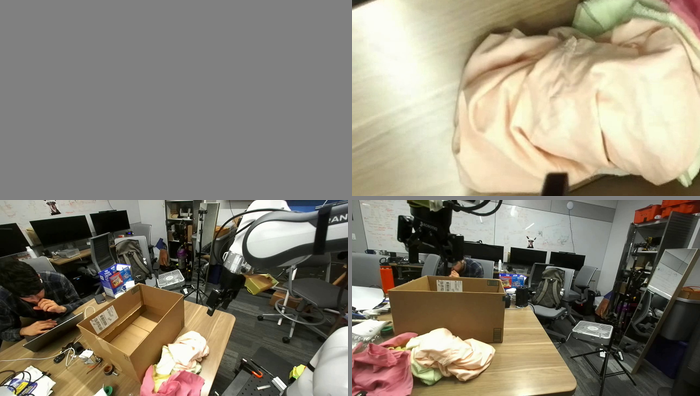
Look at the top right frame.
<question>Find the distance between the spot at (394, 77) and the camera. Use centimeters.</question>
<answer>54.8</answer>
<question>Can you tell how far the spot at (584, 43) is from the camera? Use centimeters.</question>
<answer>46.8</answer>
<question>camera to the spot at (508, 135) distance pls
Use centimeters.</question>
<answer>50.6</answer>
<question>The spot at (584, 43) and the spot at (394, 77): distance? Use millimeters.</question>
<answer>211</answer>
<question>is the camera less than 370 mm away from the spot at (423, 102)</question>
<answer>nope</answer>
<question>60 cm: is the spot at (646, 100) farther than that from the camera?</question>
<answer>nope</answer>
